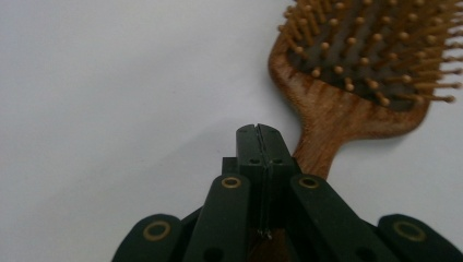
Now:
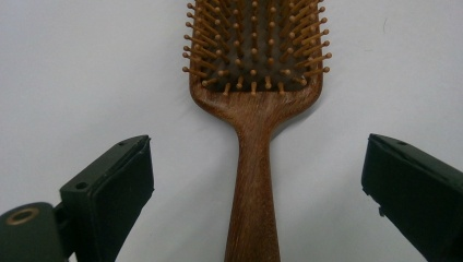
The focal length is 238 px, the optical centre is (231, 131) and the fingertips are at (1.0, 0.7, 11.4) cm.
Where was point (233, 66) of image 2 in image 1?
[336, 47]
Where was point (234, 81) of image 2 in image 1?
[327, 67]
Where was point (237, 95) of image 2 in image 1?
[321, 85]
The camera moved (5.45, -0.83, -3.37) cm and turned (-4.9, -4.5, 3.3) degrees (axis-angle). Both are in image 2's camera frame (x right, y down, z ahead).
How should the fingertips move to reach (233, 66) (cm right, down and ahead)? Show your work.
Same point in image 1: (336, 47)
Lens distortion: small
Without the rotation = (336, 47) rotated by (4.9, 4.5, -3.3) degrees = (358, 12)
Parallax in x = 358 - 233 = 125 px
Pixels from centre = 358 - 231 = 127 px
Depth = (focal length * move right - pixels from centre * move ahead) / parallax = (238 * 5.45 - 127 * (-3.37)) / 125 = (1297.1 - (-427.99)) / 125 = 1725.09 / 125 = 13.8 cm
Right of the camera = (x - centre x) * depth / focal length = (233 - 231) * 13.8 / 238 = 0.1 cm
Down from the camera = (y - centre y) * depth / focal length = (66 - 131) * 13.8 / 238 = -3.8 cm
Offset = (right, down, depth) - fingertips = (0.1, -3.8, 13.8) - (1.0, 0.7, 11.4) = (-0.9, -4.5, 2.4) cm
Is that point where the fingertips would close? no
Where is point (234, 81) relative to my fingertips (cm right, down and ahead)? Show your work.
Same point in image 1: (327, 67)
Lens distortion: small
Without the rotation = (327, 67) rotated by (4.9, 4.5, -3.3) degrees = (348, 35)
Parallax in x = 348 - 234 = 114 px
Pixels from centre = 348 - 231 = 117 px
Depth = (focal length * move right - pixels from centre * move ahead) / parallax = (238 * 5.45 - 117 * (-3.37)) / 114 = (1297.1 - (-394.29)) / 114 = 1691.39 / 114 = 14.8 cm
Right of the camera = (x - centre x) * depth / focal length = (234 - 231) * 14.8 / 238 = 0.2 cm
Down from the camera = (y - centre y) * depth / focal length = (81 - 131) * 14.8 / 238 = -3.1 cm
Offset = (right, down, depth) - fingertips = (0.2, -3.1, 14.8) - (1.0, 0.7, 11.4) = (-0.8, -3.8, 3.4) cm
Is that point where the fingertips would close? no
